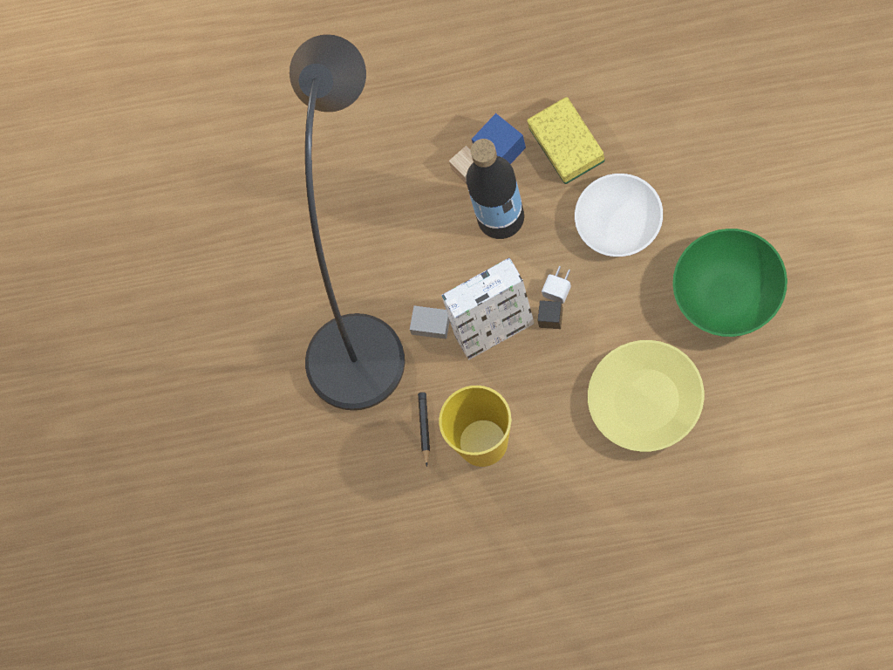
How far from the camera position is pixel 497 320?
4.33m

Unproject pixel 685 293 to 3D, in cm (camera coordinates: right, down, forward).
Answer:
(29.4, -5.1, 437.1)

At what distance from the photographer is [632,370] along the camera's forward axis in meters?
4.37

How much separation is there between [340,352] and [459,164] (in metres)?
0.28

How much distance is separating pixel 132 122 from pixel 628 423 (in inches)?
29.94

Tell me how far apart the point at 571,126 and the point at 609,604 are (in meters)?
0.61

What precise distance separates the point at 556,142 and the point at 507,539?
51.0 centimetres

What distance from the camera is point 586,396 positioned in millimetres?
4368

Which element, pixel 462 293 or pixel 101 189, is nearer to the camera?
pixel 462 293

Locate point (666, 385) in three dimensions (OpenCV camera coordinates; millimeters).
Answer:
(271, 62, 4358)

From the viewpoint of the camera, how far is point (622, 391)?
436.1cm

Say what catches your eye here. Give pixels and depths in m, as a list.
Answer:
- pencil (424, 426): 4.368 m
- block (550, 314): 4.378 m

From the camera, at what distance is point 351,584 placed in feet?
14.19

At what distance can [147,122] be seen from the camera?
454.6 cm

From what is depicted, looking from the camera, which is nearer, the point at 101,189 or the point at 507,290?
the point at 507,290

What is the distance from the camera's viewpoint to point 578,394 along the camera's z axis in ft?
14.34

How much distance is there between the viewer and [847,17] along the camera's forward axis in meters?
4.49
